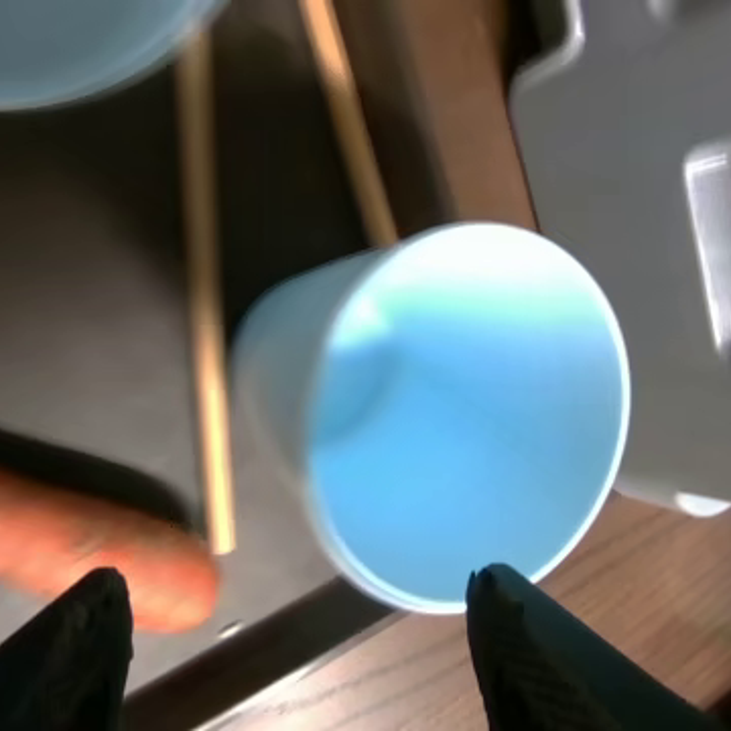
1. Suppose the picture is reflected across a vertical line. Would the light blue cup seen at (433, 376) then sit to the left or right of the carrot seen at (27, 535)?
left
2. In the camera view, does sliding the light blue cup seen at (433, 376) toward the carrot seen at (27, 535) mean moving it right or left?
left
